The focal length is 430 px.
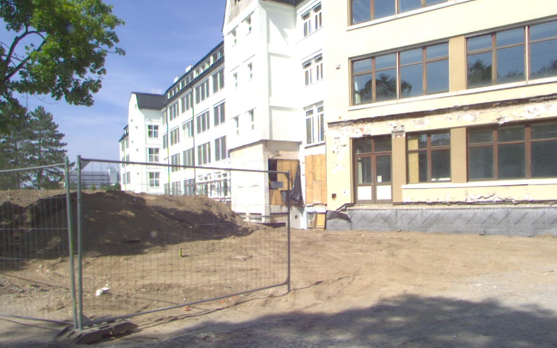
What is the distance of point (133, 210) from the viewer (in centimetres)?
1619

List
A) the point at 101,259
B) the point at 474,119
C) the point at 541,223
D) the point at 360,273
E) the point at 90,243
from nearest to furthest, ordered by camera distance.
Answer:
the point at 360,273, the point at 101,259, the point at 90,243, the point at 541,223, the point at 474,119

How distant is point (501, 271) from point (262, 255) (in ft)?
18.3

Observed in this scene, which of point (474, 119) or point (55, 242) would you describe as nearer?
point (55, 242)

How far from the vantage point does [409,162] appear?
72.6 ft

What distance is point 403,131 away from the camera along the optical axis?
22.1 meters

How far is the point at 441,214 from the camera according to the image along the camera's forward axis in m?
20.8

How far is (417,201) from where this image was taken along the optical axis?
21.4 metres

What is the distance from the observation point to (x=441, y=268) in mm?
9232

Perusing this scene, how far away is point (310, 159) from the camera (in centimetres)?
3544

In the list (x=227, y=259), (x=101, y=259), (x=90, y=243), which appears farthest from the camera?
(x=90, y=243)

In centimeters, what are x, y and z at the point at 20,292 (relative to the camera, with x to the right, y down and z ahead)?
(-436, 194, 717)

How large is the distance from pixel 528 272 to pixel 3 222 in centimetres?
1785

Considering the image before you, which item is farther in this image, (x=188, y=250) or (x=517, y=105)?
(x=517, y=105)

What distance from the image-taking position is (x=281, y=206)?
118 feet

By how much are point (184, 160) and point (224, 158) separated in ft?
52.9

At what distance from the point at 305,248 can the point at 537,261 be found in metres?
5.93

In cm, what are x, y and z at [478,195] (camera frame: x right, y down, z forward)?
(940, 97, 1992)

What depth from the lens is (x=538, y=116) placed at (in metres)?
18.8

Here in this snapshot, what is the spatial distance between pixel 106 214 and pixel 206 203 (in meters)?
9.33

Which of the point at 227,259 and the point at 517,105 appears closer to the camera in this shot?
the point at 227,259

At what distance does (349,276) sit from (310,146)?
27552mm

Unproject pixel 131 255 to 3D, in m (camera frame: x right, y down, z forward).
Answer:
(-4.11, 2.20, 11.93)
